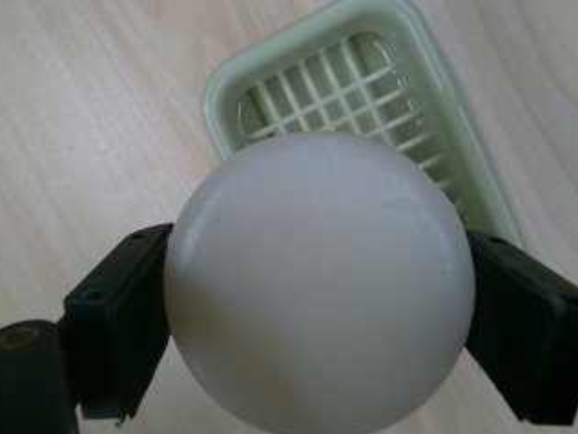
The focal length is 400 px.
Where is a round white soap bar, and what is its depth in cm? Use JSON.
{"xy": [318, 268], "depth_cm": 7.6}
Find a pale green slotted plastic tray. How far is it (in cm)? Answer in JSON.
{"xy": [347, 73], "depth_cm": 14.7}
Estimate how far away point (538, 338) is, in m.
0.067
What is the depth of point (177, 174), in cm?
17.7
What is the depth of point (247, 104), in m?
0.147
